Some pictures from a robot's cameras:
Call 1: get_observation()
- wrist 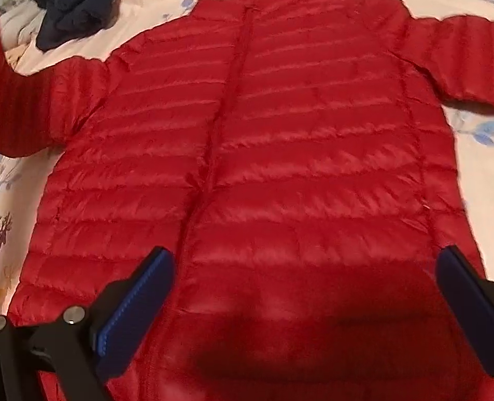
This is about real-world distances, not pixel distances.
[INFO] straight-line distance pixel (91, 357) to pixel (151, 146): 24.9 centimeters
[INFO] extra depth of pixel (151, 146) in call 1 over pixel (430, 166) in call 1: 9.2 centimeters
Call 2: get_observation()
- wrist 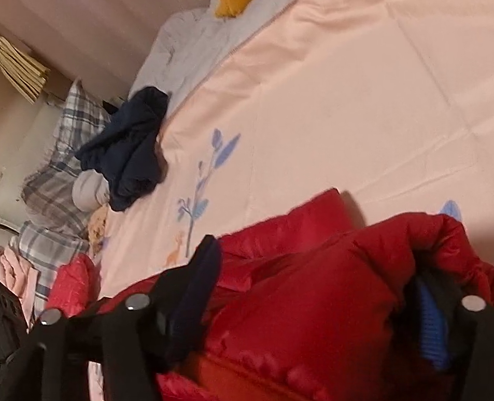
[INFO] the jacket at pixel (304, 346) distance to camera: 7.8 centimeters
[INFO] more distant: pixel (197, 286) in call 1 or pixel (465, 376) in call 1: pixel (197, 286) in call 1
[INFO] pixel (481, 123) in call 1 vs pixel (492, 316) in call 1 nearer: pixel (492, 316) in call 1
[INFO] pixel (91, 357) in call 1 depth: 6.8 centimeters
